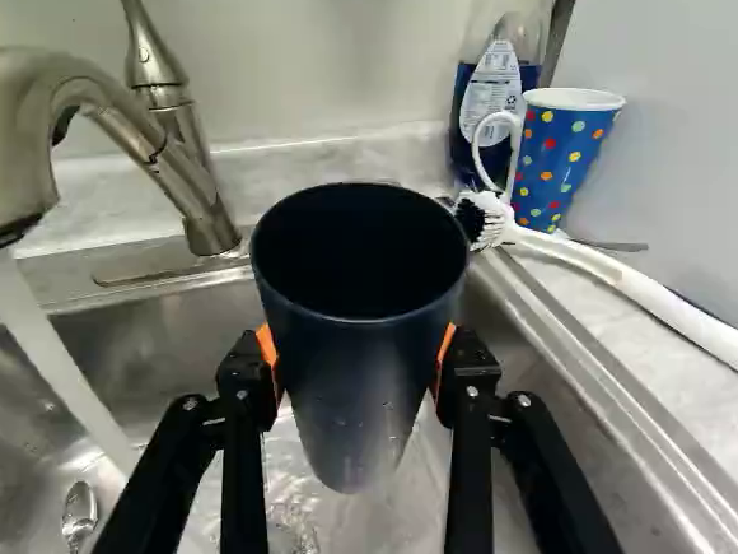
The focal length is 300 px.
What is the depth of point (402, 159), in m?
0.423
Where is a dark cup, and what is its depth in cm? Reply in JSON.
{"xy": [360, 261], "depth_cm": 16.1}
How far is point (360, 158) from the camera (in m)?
0.409
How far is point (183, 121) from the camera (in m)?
0.255
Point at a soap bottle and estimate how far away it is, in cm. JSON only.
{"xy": [501, 56], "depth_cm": 31.4}
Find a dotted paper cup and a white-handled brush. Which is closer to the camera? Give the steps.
Dotted paper cup: pixel (566, 126), depth ≈ 27.4 cm
White-handled brush: pixel (485, 217), depth ≈ 30.7 cm
Depths: 27.4 < 30.7
Closer: dotted paper cup
